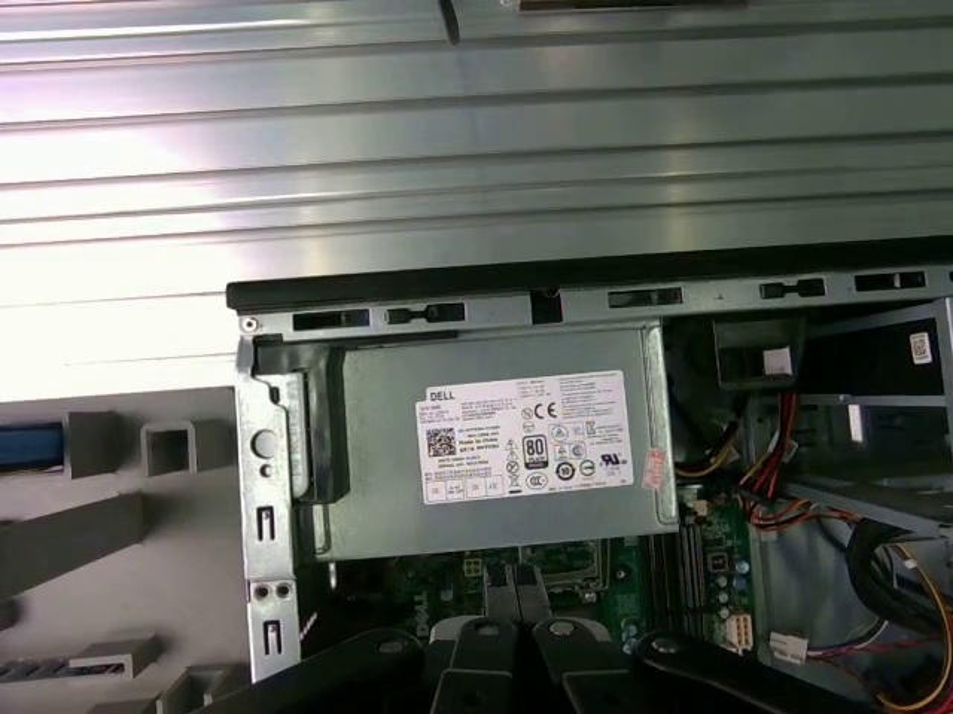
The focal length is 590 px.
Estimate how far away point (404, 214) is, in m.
0.379
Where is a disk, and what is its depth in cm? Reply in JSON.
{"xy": [30, 444], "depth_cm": 30.1}
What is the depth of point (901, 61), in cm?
39.5
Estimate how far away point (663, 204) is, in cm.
38.5
